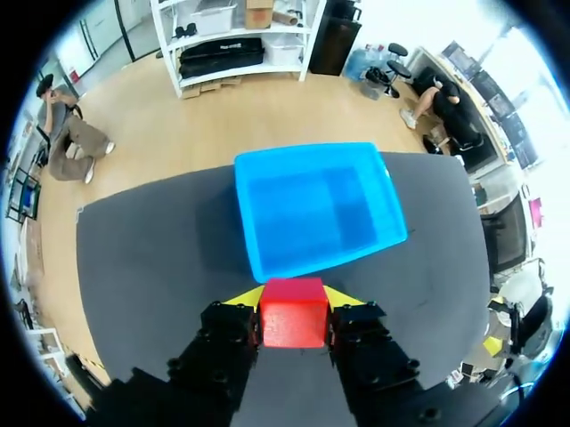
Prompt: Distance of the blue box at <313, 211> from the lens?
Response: 30.4 centimetres

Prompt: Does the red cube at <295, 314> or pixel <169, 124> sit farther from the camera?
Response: pixel <169, 124>

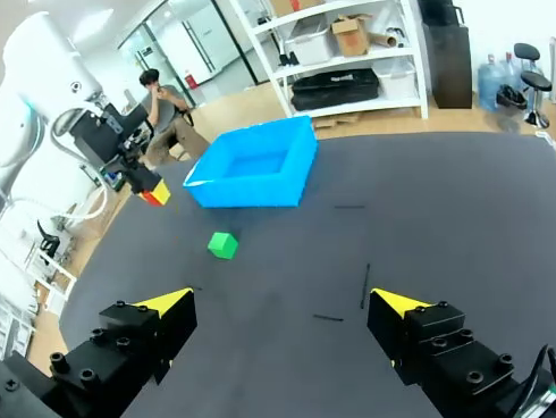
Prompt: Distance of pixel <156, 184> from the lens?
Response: 32.6 centimetres

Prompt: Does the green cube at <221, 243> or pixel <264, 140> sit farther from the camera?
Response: pixel <264, 140>

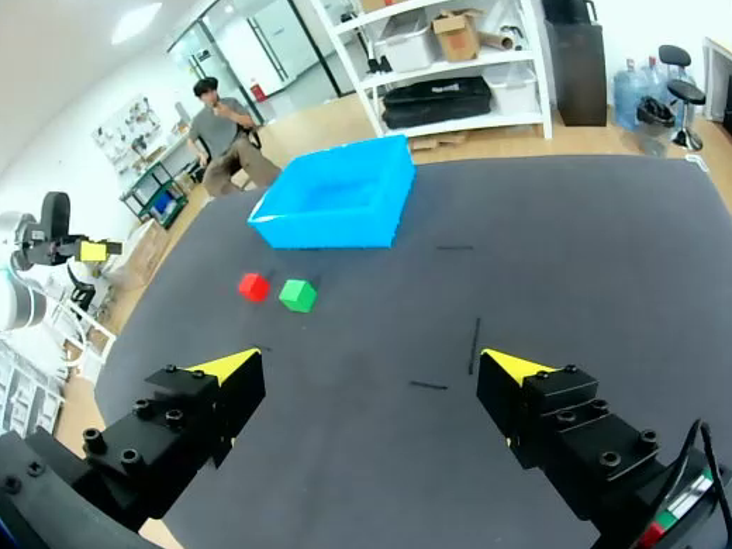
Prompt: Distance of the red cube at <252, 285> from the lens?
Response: 41.2 centimetres

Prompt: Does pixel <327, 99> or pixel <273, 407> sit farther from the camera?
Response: pixel <327, 99>

